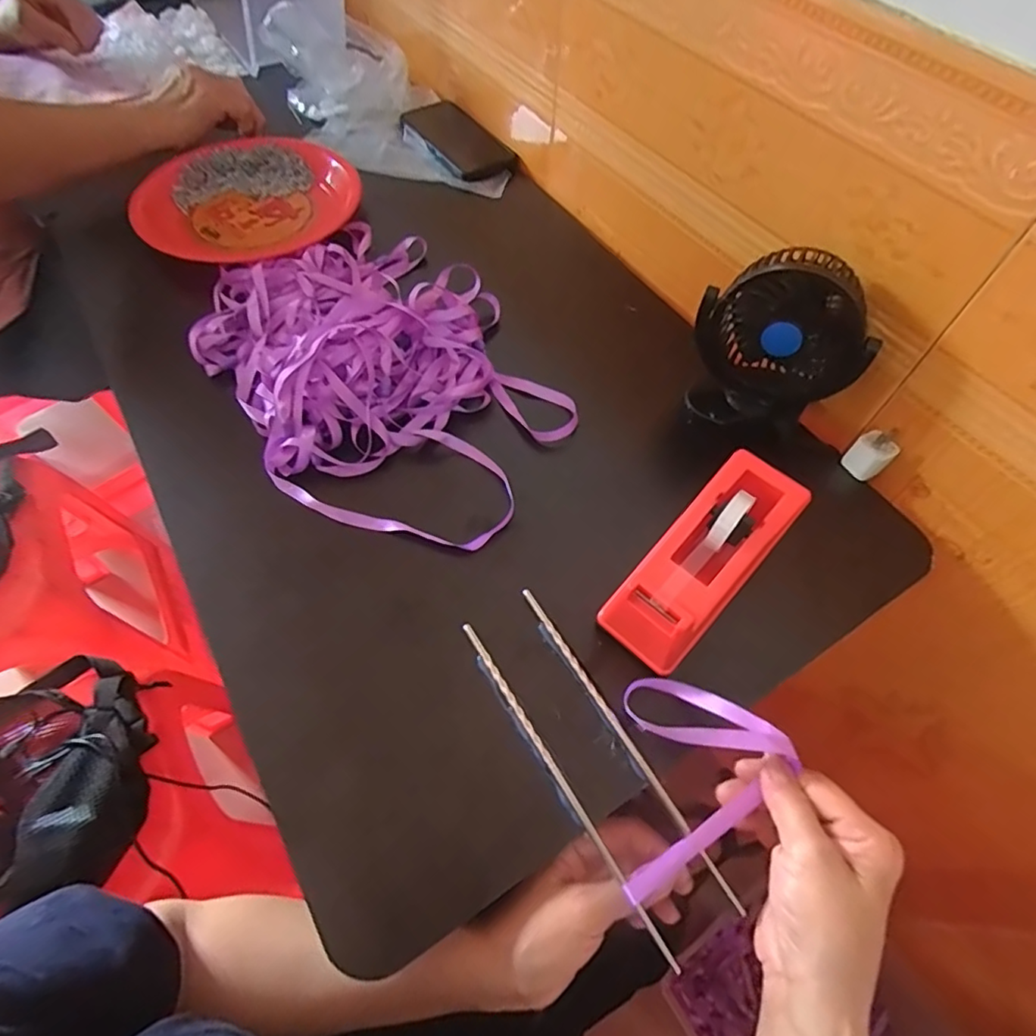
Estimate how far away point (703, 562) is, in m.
0.360
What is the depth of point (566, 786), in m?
0.352
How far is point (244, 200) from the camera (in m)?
0.616
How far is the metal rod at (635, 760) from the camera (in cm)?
36.9
